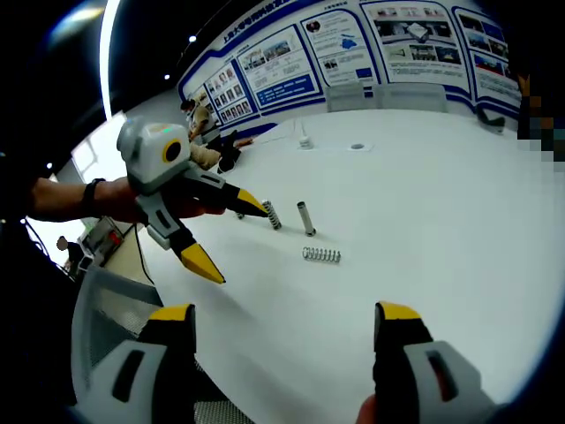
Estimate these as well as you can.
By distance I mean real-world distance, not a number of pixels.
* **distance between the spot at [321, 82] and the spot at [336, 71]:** 0.265 m
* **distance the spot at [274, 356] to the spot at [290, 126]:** 1.051 m
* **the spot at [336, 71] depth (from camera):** 1.574 m
